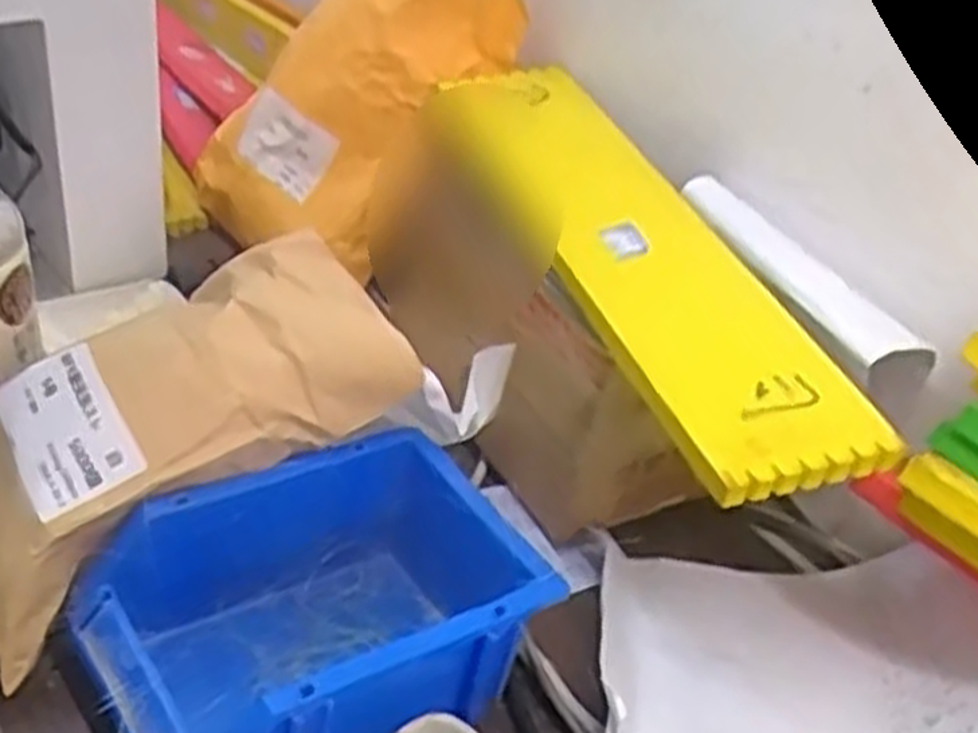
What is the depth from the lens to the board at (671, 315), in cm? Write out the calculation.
Opposite edges: (460, 80), (821, 484)
True span parallel to the image plane: about 27.0 cm
Span in the image = sqrt((821 - 460)^2 + (484 - 80)^2) = 542 px
Focal length: about 1070 px
Distance from the camera = focal length * true span / span in the image = 1070 * 27.0 / 542 = 53.3 cm
